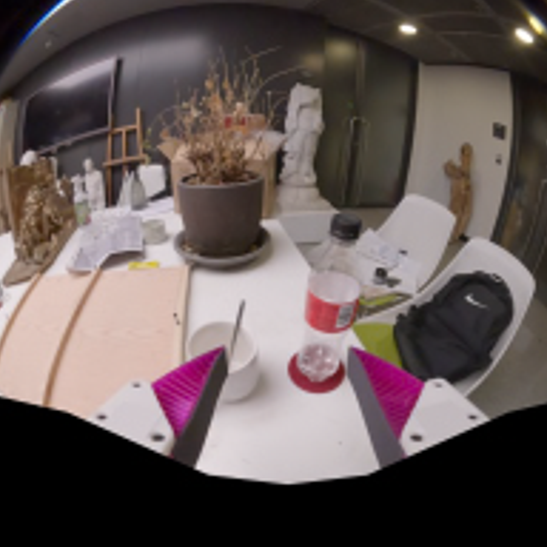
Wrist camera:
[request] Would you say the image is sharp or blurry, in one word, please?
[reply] Blurry
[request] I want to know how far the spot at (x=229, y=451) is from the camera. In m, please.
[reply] 0.248 m.
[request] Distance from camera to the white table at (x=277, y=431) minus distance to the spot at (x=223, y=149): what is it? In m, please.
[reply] -0.263 m.
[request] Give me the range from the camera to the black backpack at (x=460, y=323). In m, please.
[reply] 0.593 m.
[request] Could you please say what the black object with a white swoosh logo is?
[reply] It is a backpack resting on a white chair.
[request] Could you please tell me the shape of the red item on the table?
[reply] Round and flat
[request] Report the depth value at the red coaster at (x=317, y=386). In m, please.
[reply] 0.339 m.
